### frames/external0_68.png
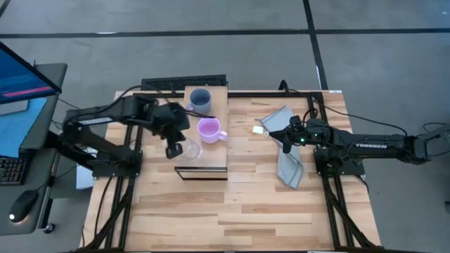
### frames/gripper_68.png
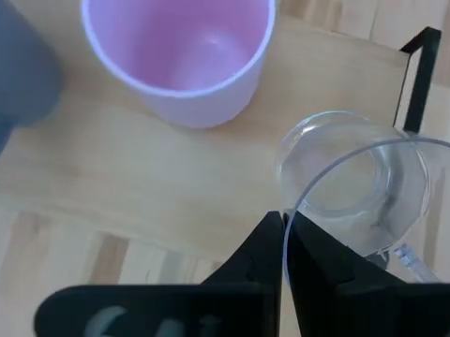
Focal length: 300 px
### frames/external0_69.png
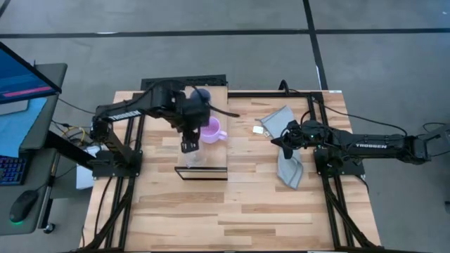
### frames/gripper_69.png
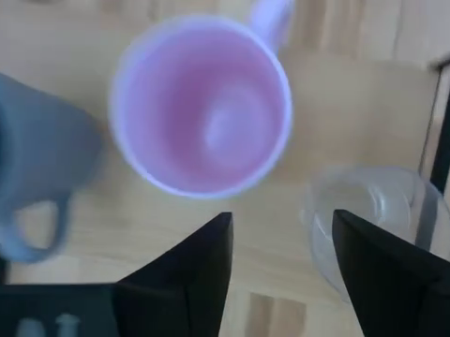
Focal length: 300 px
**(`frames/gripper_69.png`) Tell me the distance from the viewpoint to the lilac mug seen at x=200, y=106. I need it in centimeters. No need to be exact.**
23

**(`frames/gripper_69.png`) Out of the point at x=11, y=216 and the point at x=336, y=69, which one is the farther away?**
point at x=336, y=69

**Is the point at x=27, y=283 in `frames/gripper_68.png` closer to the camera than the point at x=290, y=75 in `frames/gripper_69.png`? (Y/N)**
N

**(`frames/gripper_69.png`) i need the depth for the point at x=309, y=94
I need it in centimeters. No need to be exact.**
23

